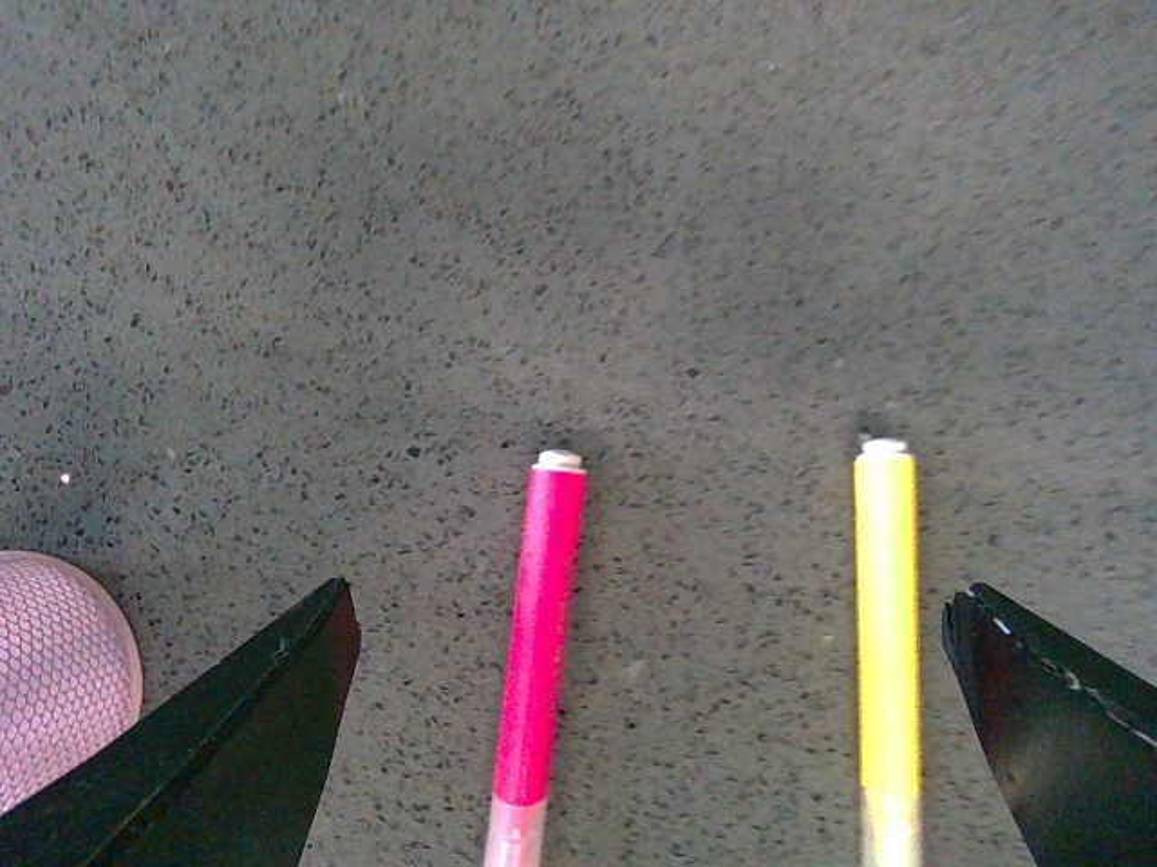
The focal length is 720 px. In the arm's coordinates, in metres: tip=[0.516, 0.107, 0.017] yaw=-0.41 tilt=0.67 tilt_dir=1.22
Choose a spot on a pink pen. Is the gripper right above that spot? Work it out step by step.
Pink pen: pixel (552, 524)
Where the gripper would land: (621, 576)
Gap right in the image ≈ -0.019 m
Gap up in the image ≈ 0.014 m
Image right, in the arm's axes = (cos(yaw), sin(yaw)) = (cos(-0.41), sin(-0.41)) = (0.917, -0.399)
Image up, in the arm's axes = (-sin(yaw), cos(yaw)) = (0.399, 0.917)
Move = gap right × image right + gap up × image up = -0.019 × (0.917, -0.399) + 0.014 × (0.399, 0.917) = (-0.012, 0.020) m
Goal = tip + move = (0.516, 0.107) + (-0.012, 0.020) = (0.504, 0.127) m
Length of the move = √((-0.012)² + 0.020²) = 0.023 m
Lined up (within 0.02 m)? 0.023 ≥ 0.02, so no
